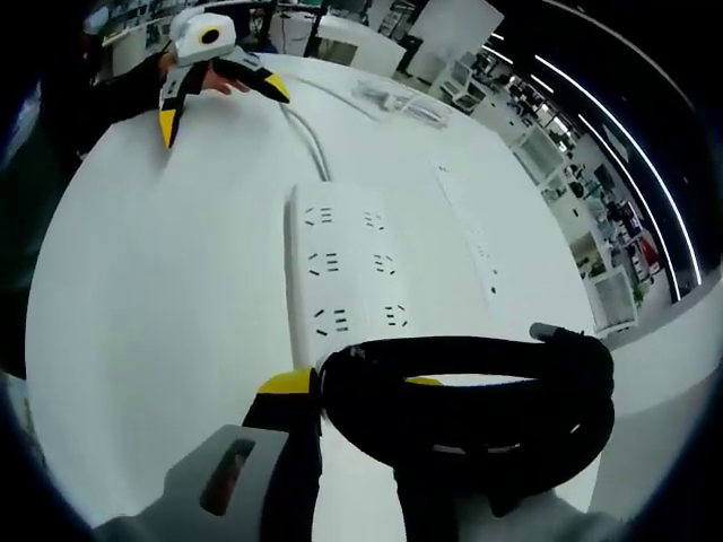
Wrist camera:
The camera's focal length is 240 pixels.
Estimate how far from the lens the point at <484, 325> is. Answer in a sentence. -> From where the picture was taken, the point at <484, 325> is about 25.7cm away.
How much distance separates the camera from the strip seen at <339, 271>? Answer in a sentence. -> The camera's distance to the strip seen at <339, 271> comes out to 18.6cm.
what is distance of the point at <440, 145> to the camera
Answer in a sentence. -> The photo places the point at <440, 145> at a depth of 43.4cm.
If I'm looking through this camera, how far away is the point at <437, 192>? Answer in a sentence. -> Relative to the camera, the point at <437, 192> sits at a depth of 34.0cm.
Is the point at <525, 116> at a shallower depth than the point at <303, 120>? Answer yes or no. -> no
If I'm looking through this camera, how far away is the point at <319, 184>? Answer in a sentence. -> The camera's distance to the point at <319, 184> comes out to 22.5cm.
